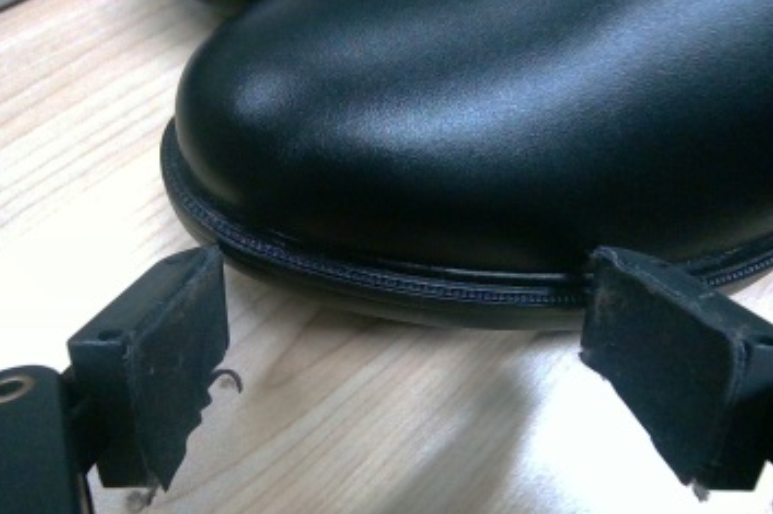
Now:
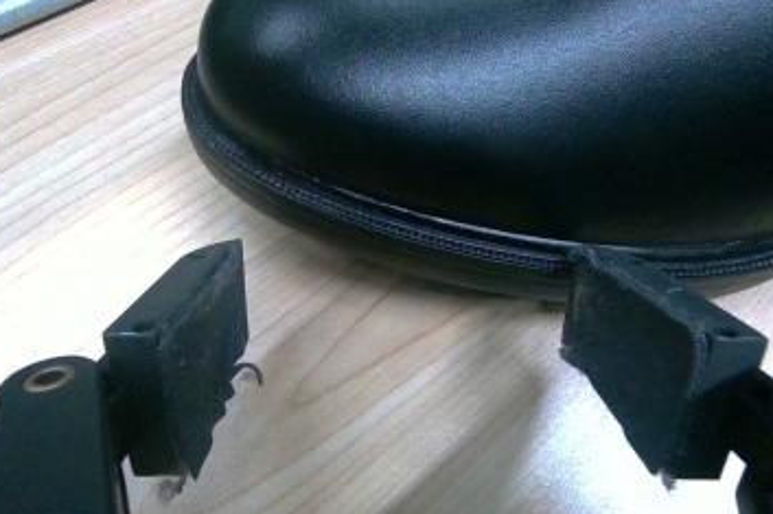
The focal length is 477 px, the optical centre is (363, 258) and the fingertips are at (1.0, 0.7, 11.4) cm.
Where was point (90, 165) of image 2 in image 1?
[52, 164]
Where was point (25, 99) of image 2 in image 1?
out of view
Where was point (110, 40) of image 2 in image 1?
[64, 34]
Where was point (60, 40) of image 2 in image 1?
[11, 35]
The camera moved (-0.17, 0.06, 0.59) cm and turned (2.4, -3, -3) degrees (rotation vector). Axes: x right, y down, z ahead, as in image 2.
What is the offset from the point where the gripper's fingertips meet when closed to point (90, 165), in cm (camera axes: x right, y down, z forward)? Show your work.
Same point in image 1: (52, 164)
Lens distortion: small
Corrected for the turn = (52, 164) rotated by (-2.4, 3, 3) degrees = (93, 172)
Disparity in y = 172 − 165 = 7 px, too small to triangulate
Depth by eye ≈ 13.9 cm
Right of the camera = (x − centre x) × depth ÷ focal length = (90 − 363) × 13.9 ÷ 477 = -8.0 cm
Down from the camera = (y − centre y) × depth ÷ focal length = (165 − 258) × 13.9 ÷ 477 = -2.7 cm
Offset = (right, down, depth) − fingertips = (-8.0, -2.7, 13.9) − (1.0, 0.7, 11.4) = (-9.0, -3.4, 2.5) cm
Between the fingers? no
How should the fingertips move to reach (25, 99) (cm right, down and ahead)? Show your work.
Same point in image 1: out of view, so can't triangulate
Depth by eye ≈ 15.1 cm
Right of the camera = (x − centre x) × depth ÷ focal length = (25 − 363) × 15.1 ÷ 477 = -10.7 cm
Down from the camera = (y − centre y) × depth ÷ focal length = (99 − 258) × 15.1 ÷ 477 = -5.0 cm
Offset = (right, down, depth) − fingertips = (-10.7, -5.0, 15.1) − (1.0, 0.7, 11.4) = (-11.7, -5.7, 3.7) cm
Between the fingers? no
